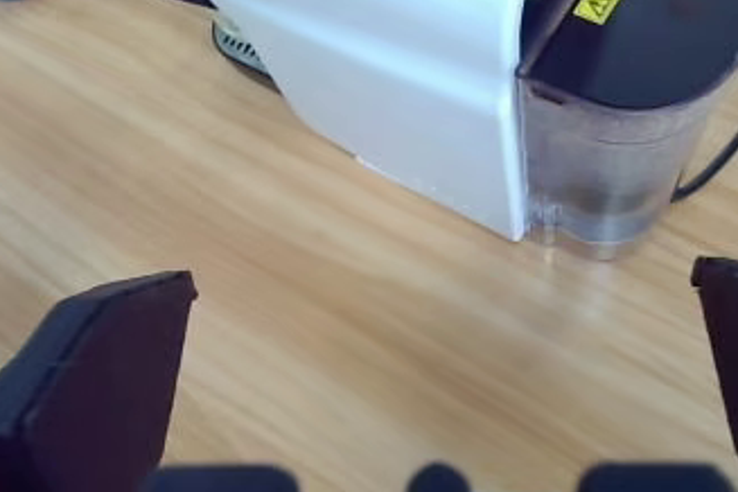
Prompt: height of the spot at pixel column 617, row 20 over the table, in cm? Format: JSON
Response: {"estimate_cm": 16.8}

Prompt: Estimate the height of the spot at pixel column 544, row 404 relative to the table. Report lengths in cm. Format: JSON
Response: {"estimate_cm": 0.0}

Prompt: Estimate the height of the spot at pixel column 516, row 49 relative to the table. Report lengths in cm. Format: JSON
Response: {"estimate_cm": 17.3}

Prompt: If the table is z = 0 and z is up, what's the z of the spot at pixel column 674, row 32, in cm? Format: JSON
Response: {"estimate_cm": 16.8}

